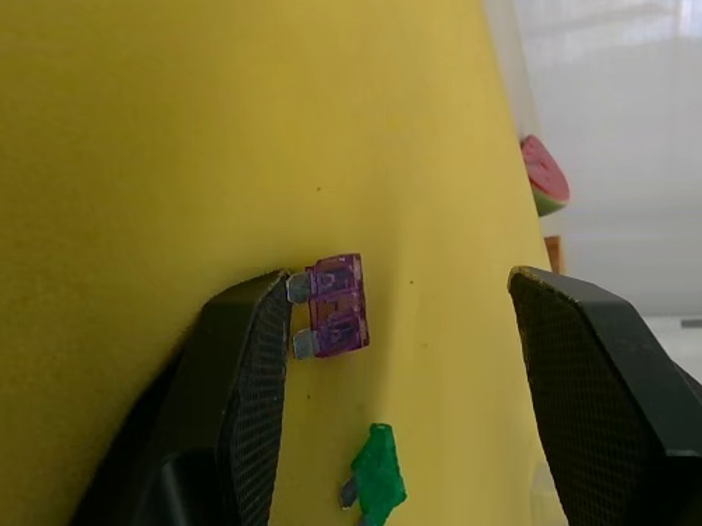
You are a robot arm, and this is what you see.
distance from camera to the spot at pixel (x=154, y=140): 7.8 centimetres.
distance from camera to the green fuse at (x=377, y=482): 11.4 centimetres.
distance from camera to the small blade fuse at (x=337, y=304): 10.0 centimetres.
